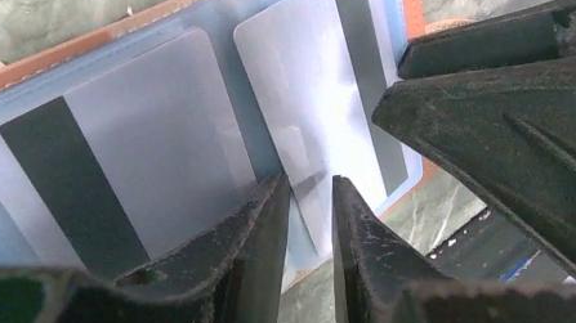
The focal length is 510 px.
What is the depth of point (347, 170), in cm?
17.3
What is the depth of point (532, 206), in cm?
13.4
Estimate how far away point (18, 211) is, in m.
0.107
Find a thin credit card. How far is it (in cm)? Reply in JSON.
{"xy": [128, 164], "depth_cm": 11.8}
